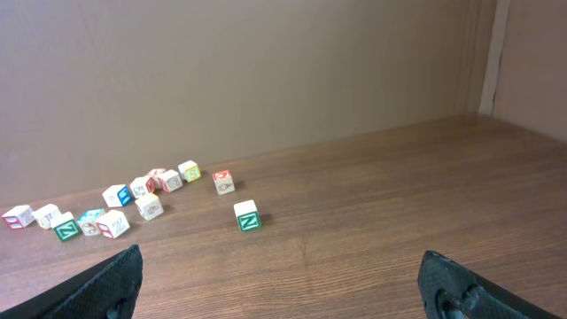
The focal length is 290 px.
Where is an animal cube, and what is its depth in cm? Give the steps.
Location: (244, 208)
Edges: (243, 202), (251, 229)
Apparent span = √((251 - 243)² + (229 - 202)²) = 28 px
True span ≈ 4.0 cm
Depth = focal length · true span / apparent span = 290 · 4.0 / 28 = 41.4 cm
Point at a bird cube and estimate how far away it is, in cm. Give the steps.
Location: (112, 224)
Edges: (106, 213), (119, 235)
Apparent span = √((119 - 106)² + (235 - 213)²) = 26 px
True span ≈ 4.0 cm
Depth = focal length · true span / apparent span = 290 · 4.0 / 26 = 44.6 cm
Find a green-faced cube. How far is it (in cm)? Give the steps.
Location: (64, 224)
Edges: (59, 215), (70, 237)
Apparent span = √((70 - 59)² + (237 - 215)²) = 25 px
True span ≈ 4.1 cm
Depth = focal length · true span / apparent span = 290 · 4.1 / 25 = 47.6 cm
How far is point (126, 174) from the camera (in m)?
0.62
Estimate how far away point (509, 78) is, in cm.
57.9
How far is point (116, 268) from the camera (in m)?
0.08
